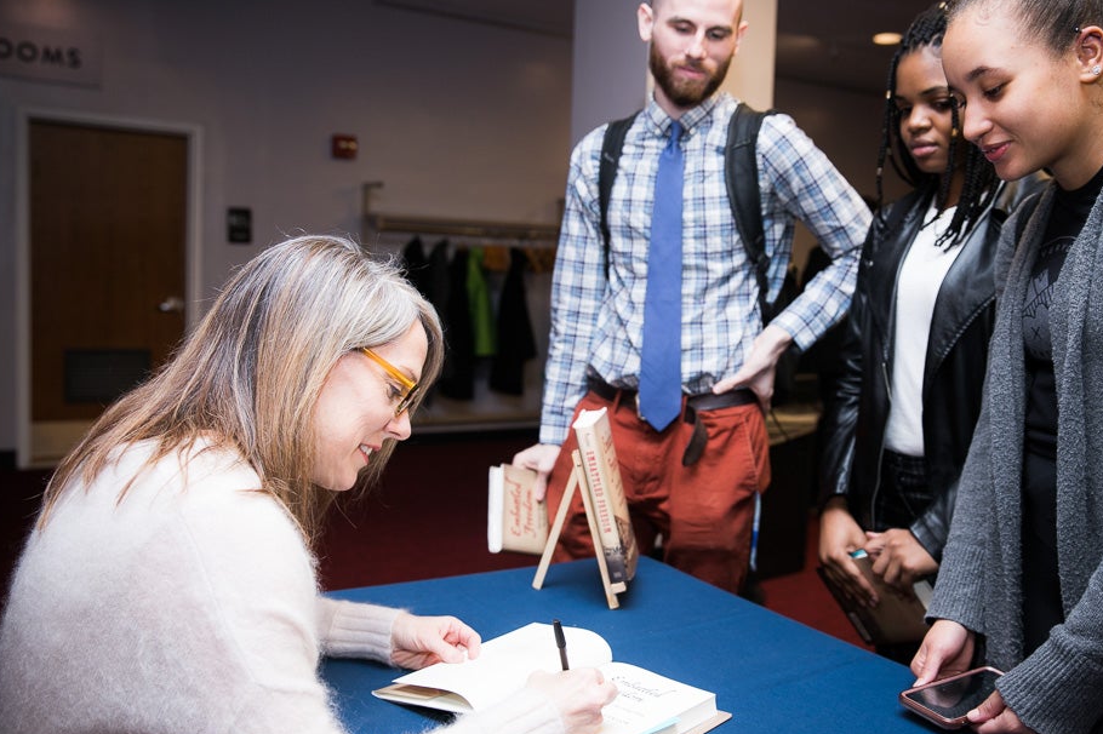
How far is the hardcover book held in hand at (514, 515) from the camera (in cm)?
180.4
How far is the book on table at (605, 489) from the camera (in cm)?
155.3
